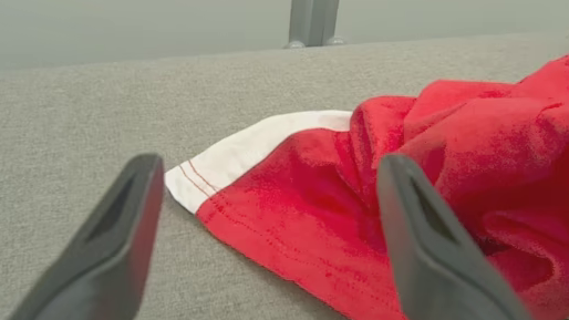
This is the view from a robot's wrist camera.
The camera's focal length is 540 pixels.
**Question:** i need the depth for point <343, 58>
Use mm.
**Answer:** 453 mm

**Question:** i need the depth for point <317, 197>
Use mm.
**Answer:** 268 mm

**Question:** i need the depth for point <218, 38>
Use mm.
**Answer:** 742 mm

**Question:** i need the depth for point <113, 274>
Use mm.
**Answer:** 75 mm

